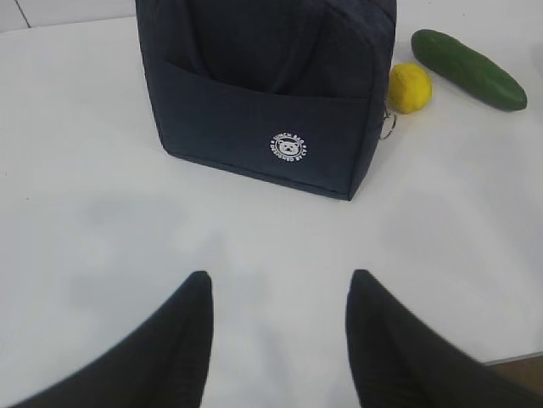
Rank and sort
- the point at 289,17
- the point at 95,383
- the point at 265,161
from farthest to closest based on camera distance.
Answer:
the point at 265,161 > the point at 289,17 > the point at 95,383

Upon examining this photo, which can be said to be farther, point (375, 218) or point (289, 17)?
point (375, 218)

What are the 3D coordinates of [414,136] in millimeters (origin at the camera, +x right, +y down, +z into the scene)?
(165, -62, 485)

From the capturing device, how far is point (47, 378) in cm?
33.3

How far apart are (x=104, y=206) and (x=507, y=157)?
43.6 centimetres

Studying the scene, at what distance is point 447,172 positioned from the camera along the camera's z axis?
452 mm

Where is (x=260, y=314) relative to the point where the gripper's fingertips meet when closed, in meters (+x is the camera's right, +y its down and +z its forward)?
(-0.011, 0.076, 0.240)

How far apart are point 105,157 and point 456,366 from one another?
0.46m

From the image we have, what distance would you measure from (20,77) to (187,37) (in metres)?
0.34

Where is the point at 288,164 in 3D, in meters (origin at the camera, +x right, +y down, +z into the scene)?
(0.016, -0.025, 0.410)

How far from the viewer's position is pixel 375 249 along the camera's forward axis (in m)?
0.40

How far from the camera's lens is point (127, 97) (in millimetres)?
538

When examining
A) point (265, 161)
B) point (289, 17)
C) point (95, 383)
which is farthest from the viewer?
point (265, 161)

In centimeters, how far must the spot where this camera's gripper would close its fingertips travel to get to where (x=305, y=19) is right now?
23.7

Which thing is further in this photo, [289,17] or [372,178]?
[372,178]

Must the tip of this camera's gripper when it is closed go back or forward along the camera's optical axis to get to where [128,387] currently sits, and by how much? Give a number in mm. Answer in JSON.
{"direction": "back", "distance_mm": 54}

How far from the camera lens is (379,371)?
88 mm

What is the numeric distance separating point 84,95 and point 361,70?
0.38m

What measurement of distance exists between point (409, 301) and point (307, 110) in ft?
0.61

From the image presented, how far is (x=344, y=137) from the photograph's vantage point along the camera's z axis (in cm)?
36.6

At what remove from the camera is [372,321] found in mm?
91

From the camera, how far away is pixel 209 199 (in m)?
0.44

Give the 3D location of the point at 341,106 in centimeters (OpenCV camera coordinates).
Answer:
(5.8, -6.9, 34.4)

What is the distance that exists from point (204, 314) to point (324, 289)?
28.1cm

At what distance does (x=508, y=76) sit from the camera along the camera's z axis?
1.630ft

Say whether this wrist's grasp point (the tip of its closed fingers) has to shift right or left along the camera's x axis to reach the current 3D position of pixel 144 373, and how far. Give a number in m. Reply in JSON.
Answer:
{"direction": "left", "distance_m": 0.023}

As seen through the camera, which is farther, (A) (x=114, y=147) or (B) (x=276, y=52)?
(A) (x=114, y=147)
